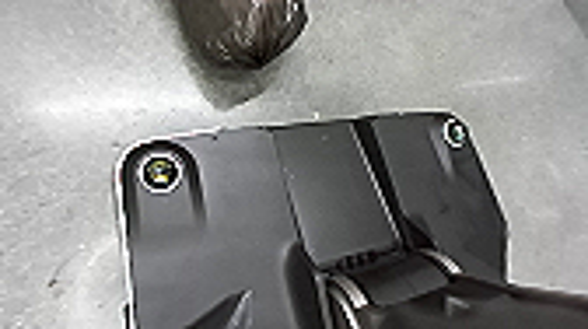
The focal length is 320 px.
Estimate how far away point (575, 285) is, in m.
1.129
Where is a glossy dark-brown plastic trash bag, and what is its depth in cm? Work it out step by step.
Location: (246, 29)
Edge pixels: (190, 35), (295, 35)
Size in the image = 295 - 190 = 105 px
True size ~ 23.0 cm
Distance from the camera = focal length * true size / size in the image = 320 * 23.0 / 105 = 70.1 cm
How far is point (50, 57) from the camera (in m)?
0.692
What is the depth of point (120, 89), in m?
0.725
